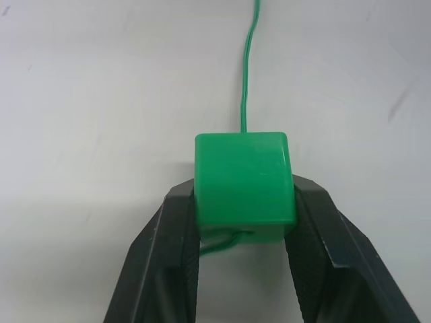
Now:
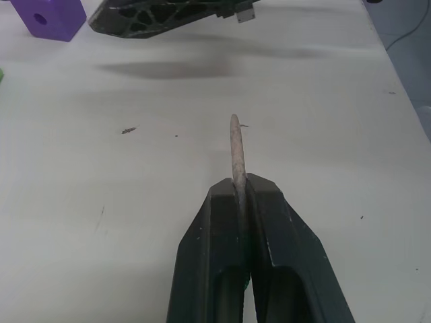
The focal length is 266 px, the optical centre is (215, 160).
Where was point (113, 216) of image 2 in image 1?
out of view
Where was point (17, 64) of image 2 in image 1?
out of view
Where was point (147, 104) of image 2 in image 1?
out of view
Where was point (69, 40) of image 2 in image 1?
out of view
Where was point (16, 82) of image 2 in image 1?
out of view
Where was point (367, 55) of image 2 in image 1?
out of view
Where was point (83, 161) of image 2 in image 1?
out of view
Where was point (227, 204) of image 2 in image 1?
on the gripper
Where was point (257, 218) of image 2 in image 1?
on the gripper
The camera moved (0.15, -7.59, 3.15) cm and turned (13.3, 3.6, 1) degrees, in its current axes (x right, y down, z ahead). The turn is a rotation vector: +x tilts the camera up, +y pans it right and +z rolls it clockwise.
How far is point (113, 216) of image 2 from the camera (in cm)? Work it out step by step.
Same point in image 1: out of view, so can't triangulate
Estimated depth ≈ 11.2 cm
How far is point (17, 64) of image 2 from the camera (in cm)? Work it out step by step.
Same point in image 1: out of view, so can't triangulate
Estimated depth ≈ 16.7 cm
